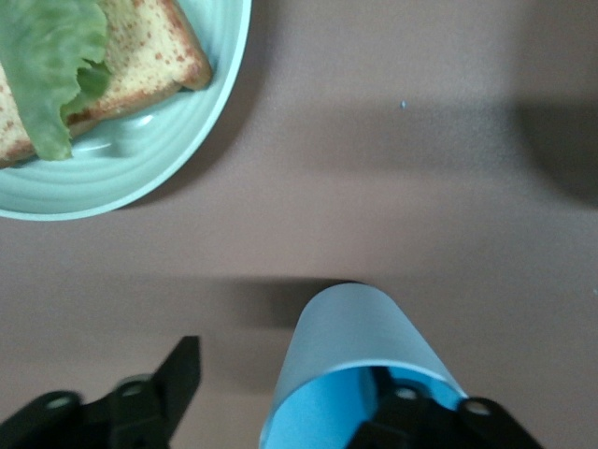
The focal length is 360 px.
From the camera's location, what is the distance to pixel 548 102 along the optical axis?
165mm

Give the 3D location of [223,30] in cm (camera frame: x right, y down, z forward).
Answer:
(-3.3, -8.2, 15.0)

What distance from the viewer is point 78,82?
0.139 m

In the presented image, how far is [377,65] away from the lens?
0.164m

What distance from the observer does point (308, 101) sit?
170 mm

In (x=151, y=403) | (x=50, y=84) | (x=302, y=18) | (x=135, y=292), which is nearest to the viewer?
(x=151, y=403)

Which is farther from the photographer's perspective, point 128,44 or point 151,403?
point 128,44

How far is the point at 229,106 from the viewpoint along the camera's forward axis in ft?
0.564

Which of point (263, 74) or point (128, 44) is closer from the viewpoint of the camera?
point (128, 44)

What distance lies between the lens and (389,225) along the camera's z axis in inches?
7.27

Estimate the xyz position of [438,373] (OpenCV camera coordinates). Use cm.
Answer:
(4.3, 4.6, 11.4)

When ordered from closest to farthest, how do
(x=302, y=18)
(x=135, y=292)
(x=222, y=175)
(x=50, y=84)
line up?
(x=50, y=84)
(x=302, y=18)
(x=222, y=175)
(x=135, y=292)

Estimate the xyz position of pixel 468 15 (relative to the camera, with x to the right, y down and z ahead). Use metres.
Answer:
(0.073, -0.093, 0.157)

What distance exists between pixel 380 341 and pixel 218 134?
12.0cm

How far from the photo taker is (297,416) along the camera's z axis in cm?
15.8

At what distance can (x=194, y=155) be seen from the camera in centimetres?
17.9

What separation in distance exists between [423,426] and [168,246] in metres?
0.147

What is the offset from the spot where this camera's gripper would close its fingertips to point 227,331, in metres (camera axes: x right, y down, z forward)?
(-0.032, -0.004, 0.042)

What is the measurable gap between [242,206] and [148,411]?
0.353ft

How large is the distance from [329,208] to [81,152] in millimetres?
125

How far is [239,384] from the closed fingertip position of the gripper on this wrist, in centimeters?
6.6

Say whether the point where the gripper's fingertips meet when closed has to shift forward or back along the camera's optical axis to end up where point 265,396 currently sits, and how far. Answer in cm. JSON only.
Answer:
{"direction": "forward", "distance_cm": 5.3}

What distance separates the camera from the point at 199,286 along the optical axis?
199 mm

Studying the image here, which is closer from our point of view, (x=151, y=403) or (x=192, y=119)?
(x=151, y=403)

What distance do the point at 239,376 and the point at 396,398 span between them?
129 mm

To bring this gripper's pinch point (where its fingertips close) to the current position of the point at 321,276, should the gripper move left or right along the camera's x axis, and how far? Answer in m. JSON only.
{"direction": "right", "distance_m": 0.021}

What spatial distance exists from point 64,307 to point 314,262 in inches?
5.77
